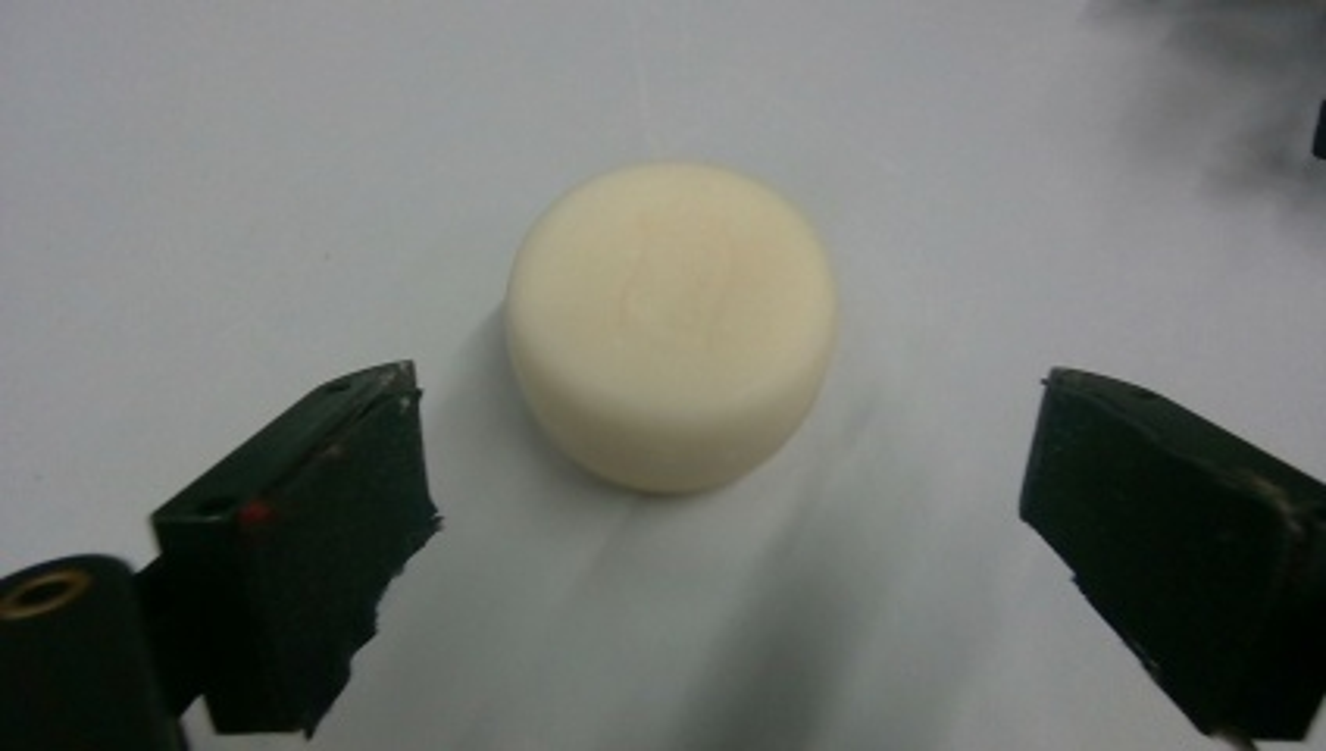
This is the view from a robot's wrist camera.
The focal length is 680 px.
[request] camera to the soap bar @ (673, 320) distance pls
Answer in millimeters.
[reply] About 121 mm
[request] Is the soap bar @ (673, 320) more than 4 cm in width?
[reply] Yes
